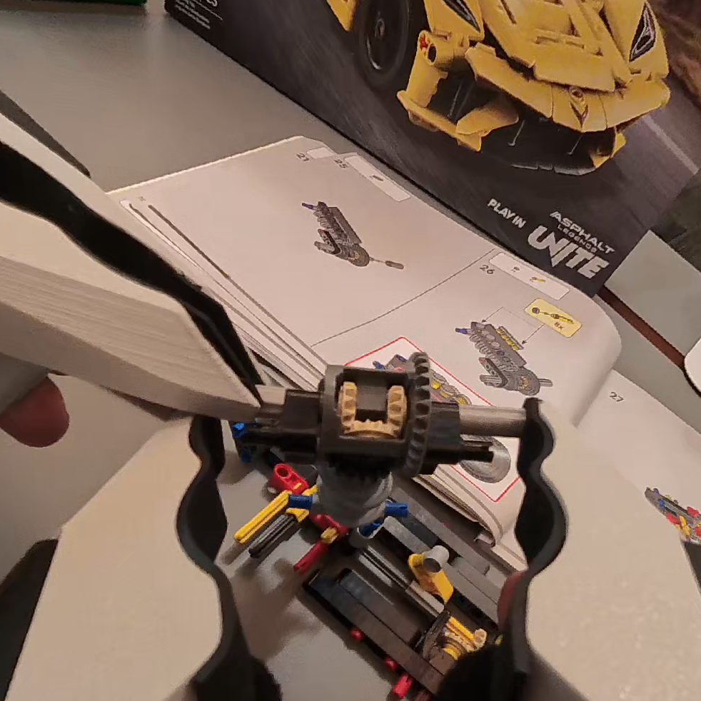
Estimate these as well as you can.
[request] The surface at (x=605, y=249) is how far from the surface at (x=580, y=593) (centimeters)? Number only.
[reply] 37.7
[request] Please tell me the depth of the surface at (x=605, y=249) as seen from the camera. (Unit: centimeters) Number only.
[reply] 40.7
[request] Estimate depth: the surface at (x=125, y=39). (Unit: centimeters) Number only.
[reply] 44.5
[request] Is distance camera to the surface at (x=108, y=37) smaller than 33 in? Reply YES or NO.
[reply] YES
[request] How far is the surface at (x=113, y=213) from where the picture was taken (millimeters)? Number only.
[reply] 137
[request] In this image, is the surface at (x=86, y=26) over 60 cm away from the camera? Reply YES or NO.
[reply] NO
